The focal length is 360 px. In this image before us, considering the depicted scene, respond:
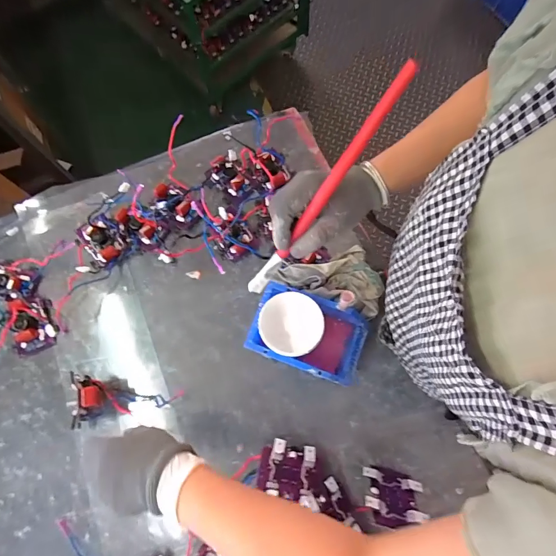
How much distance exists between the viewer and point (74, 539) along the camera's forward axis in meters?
0.557

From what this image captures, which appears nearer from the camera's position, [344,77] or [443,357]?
[443,357]

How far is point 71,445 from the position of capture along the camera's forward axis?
0.596m

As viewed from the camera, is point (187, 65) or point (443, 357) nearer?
point (443, 357)

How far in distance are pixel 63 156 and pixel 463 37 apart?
194.4 centimetres

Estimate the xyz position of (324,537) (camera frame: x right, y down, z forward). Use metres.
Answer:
(0.041, 0.228, 0.318)

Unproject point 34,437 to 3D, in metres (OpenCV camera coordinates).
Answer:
(-0.405, 0.266, 0.603)

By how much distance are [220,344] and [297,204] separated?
0.359 metres

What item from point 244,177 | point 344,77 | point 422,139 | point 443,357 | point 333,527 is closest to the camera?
point 443,357

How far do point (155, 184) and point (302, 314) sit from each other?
42.2 centimetres

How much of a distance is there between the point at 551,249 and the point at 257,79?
1746mm

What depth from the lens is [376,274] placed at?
63.6 cm

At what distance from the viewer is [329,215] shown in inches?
14.90

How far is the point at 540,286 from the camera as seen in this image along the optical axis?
21.5 cm

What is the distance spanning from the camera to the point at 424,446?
22.71 inches

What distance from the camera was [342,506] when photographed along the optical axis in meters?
0.539

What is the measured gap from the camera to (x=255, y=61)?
1619 mm

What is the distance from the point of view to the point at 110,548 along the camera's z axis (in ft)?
1.816

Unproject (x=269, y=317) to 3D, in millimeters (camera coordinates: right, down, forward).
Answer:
(-12, 59, 546)

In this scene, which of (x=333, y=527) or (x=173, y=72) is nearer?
(x=333, y=527)

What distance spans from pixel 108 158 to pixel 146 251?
138.6 cm

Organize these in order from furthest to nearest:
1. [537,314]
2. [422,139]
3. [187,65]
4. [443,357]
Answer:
[187,65] → [422,139] → [443,357] → [537,314]

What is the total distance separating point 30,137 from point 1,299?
112.6cm
